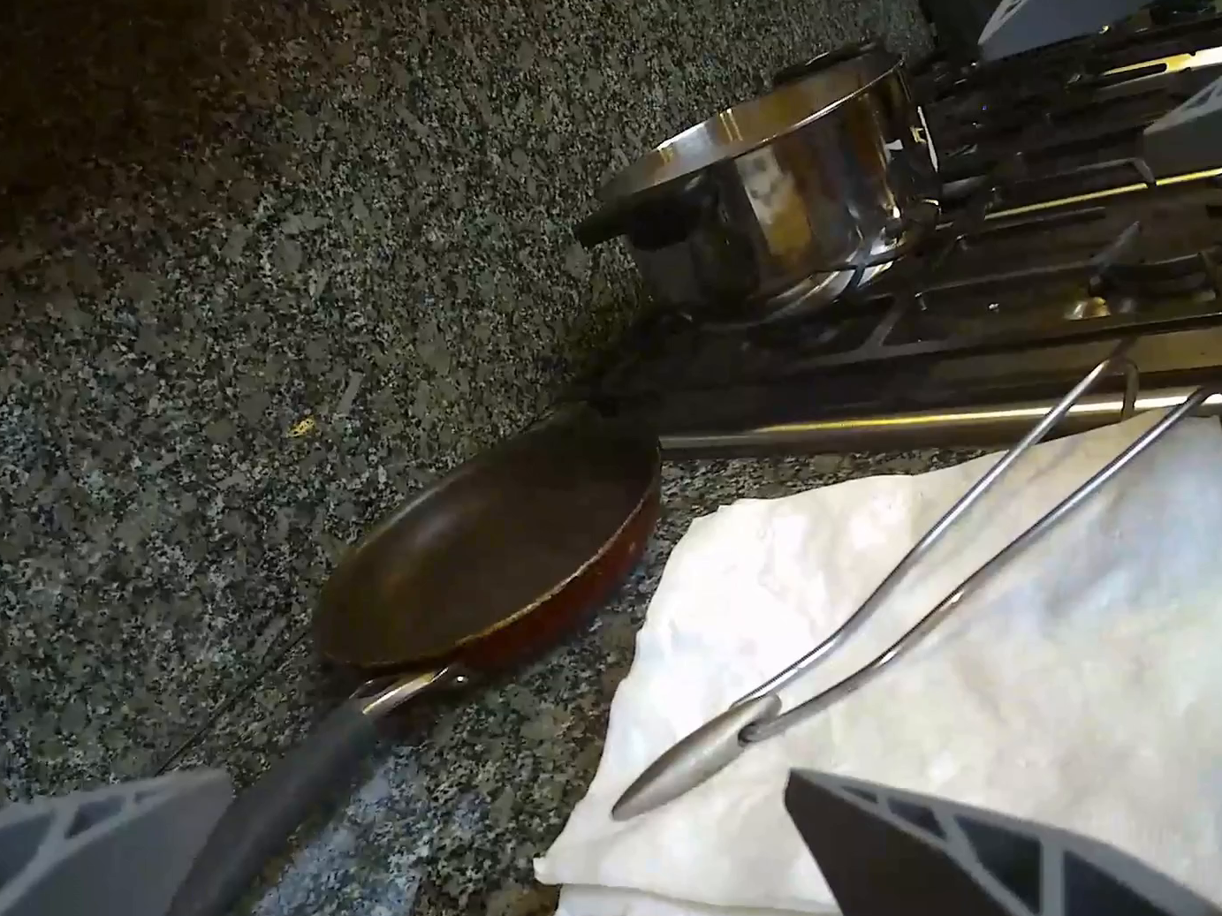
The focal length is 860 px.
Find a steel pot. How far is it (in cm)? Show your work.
Location: (799, 185)
Edges: (641, 273), (924, 126)
Size in the image = √((924 − 641)² + (273 − 126)²) = 319 px
Physical size ≈ 18.1 cm
Depth = focal length × physical size / size in the image = 860 × 18.1 / 319 = 48.8 cm
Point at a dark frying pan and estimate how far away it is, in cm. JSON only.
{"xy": [524, 538], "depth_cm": 48.7}
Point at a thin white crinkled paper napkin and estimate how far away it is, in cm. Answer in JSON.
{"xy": [1089, 696], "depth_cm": 18.5}
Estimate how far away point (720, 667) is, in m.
0.264
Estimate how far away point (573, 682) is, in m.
0.378
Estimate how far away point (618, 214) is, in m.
0.450
